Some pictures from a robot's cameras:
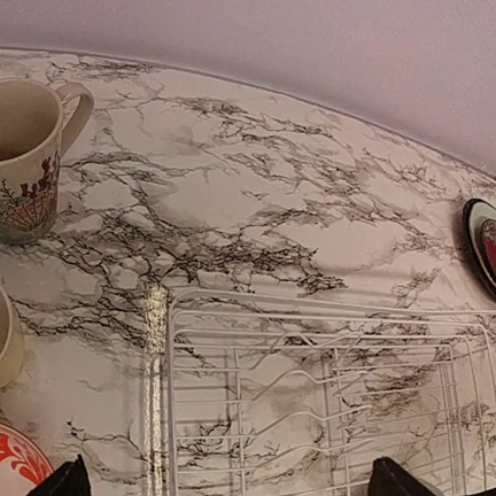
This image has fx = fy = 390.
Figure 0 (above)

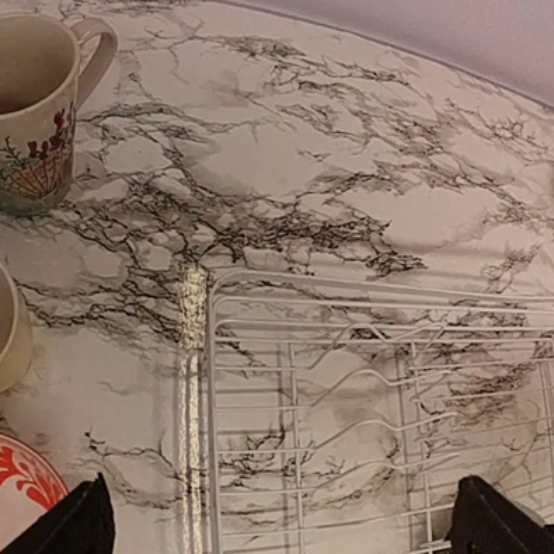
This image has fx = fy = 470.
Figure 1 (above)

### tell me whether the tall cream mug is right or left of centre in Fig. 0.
Left

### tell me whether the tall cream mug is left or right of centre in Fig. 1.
Left

